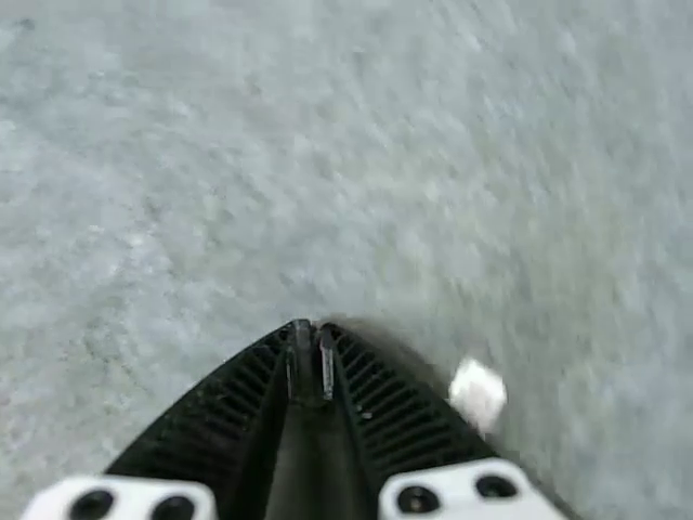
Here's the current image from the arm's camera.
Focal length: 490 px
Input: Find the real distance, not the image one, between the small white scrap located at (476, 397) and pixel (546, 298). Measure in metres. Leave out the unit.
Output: 0.04
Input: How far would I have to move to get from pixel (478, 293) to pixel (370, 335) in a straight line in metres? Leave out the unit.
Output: 0.04
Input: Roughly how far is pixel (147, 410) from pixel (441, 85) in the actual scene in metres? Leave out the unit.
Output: 0.13
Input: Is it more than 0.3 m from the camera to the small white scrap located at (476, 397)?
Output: nope
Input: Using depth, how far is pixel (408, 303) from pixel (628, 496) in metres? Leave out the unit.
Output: 0.09
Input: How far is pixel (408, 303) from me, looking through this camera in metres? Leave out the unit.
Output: 0.15
